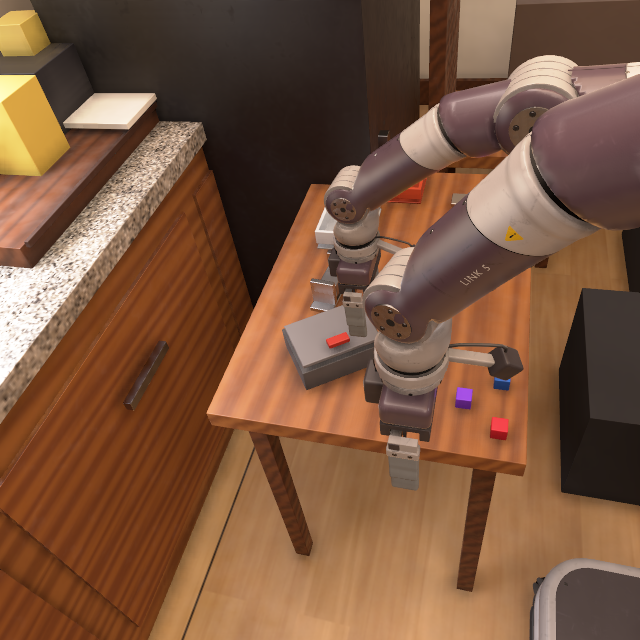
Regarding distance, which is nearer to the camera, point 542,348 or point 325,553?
point 325,553

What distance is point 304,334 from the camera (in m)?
1.05

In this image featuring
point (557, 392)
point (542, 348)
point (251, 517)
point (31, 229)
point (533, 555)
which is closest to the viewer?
point (31, 229)

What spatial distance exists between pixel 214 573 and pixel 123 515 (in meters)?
0.42

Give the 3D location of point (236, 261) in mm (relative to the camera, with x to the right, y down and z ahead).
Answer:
(-257, -180, 1767)

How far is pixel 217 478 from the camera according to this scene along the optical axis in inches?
70.82

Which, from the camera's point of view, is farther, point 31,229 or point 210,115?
point 210,115

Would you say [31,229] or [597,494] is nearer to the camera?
[31,229]

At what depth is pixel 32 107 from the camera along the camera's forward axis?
1212 mm

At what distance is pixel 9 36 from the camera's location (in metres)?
1.33

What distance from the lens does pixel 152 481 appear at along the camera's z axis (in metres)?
1.42

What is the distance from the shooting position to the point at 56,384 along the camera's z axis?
1.07 metres

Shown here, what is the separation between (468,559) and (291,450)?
678 millimetres

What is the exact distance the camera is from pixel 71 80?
138.4 cm

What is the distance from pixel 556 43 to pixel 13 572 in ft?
7.59

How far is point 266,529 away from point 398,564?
1.274ft

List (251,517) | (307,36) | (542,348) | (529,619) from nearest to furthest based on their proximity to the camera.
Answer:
(307,36) < (529,619) < (251,517) < (542,348)

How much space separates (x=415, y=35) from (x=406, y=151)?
1.41m

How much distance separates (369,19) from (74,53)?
71.5 centimetres

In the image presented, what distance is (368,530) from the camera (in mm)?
1627

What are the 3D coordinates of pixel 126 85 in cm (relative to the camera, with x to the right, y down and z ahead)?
(-48.1, -58.3, 142.6)

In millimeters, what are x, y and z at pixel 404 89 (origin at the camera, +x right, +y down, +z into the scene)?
(262, -715, 1779)

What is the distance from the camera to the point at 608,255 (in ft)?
7.42
